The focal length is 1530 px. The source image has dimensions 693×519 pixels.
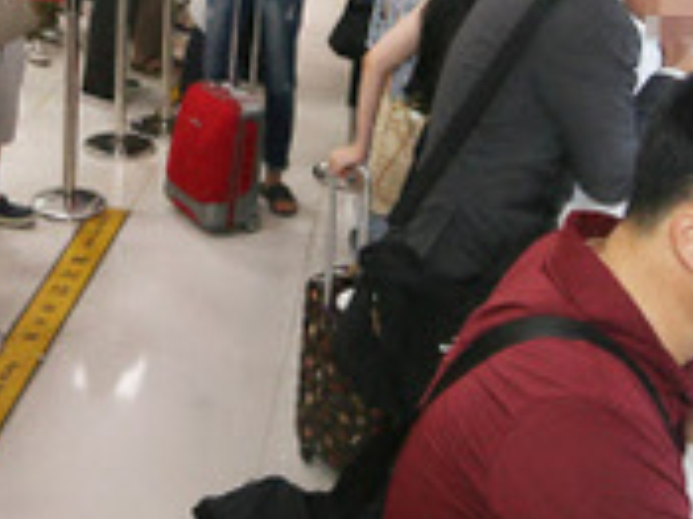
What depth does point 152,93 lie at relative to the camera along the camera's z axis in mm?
8559

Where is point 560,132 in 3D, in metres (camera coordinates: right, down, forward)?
(0.43, -0.27, 3.36)

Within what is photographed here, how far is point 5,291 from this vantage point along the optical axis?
5567mm

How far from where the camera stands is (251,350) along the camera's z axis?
5292 mm

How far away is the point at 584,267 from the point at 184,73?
20.0ft

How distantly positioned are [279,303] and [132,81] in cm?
328

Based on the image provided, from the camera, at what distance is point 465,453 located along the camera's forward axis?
1628 millimetres

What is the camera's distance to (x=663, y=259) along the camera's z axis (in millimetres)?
1786

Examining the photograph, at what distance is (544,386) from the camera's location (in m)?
1.62

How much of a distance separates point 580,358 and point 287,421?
3192 millimetres

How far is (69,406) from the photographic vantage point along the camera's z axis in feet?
15.5

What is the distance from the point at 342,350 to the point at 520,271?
1.35 meters

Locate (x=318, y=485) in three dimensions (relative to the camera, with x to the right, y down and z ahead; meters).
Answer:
(-0.09, 0.62, 4.32)

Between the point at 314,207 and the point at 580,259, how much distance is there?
509 centimetres

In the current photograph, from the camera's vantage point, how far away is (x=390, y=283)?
3.14 meters

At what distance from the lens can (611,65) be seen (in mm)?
3287

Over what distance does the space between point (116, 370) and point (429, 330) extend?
208cm

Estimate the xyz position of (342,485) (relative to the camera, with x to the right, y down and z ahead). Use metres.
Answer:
(-0.01, 0.30, 2.10)
